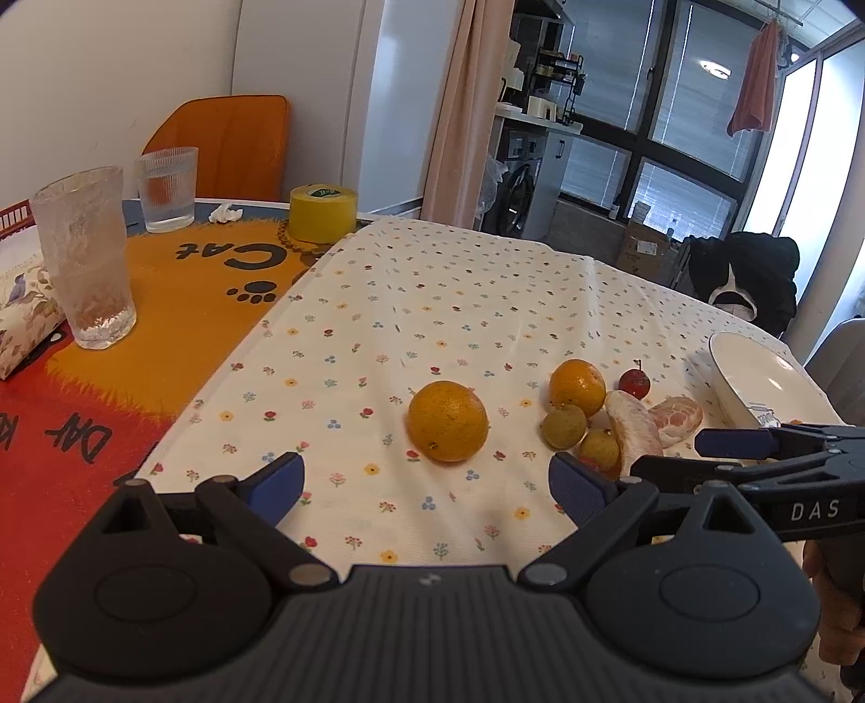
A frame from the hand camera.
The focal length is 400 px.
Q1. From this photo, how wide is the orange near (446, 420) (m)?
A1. 0.044 metres

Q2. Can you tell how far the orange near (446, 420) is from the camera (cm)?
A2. 19.7 centimetres

